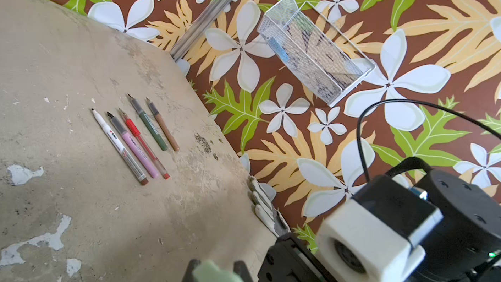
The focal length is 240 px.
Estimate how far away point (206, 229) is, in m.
0.401
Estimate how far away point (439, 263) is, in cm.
16.3
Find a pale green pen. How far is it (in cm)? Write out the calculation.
Position in the image: (143, 115)
Edges: (128, 93), (166, 149)
Span in pixels = √((166 − 128)² + (149 − 93)²) = 68 px
Actual span ≈ 12.3 cm
Distance from the camera = focal length × actual span ÷ span in pixels = 240 × 12.3 ÷ 68 = 43.4 cm
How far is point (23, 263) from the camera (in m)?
0.195
